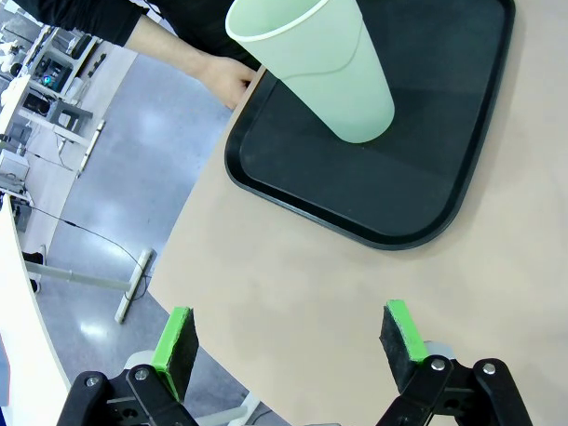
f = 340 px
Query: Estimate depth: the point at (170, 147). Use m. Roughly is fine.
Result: 2.0
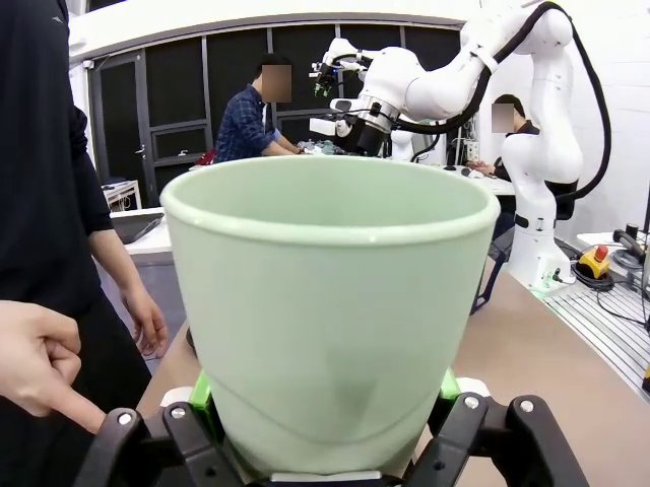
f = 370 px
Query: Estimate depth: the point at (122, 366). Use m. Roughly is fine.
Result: 0.4
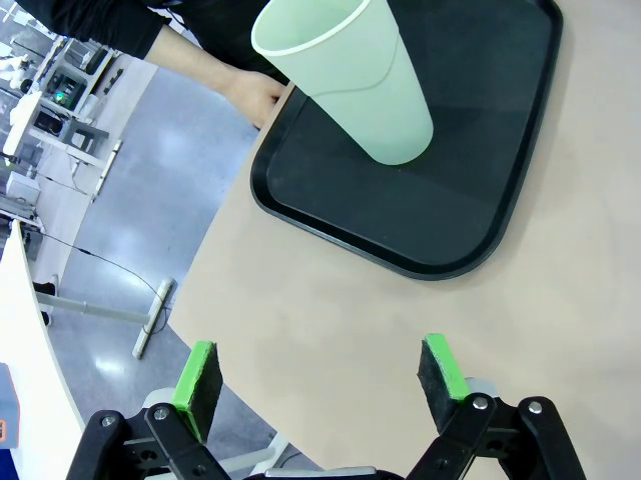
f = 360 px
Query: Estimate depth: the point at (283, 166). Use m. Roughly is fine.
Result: 0.4
